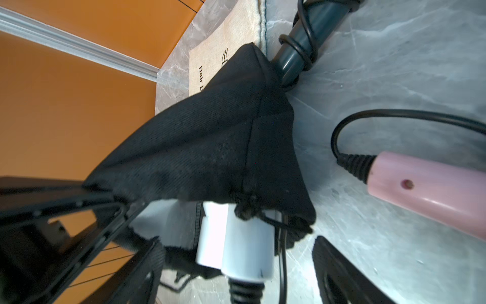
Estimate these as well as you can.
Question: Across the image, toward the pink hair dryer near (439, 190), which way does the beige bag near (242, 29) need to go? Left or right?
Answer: right

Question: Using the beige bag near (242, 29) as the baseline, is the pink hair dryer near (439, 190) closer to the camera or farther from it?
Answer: closer

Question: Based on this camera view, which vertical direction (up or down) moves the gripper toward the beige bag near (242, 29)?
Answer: up

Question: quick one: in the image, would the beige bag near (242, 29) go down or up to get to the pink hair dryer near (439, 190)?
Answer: down

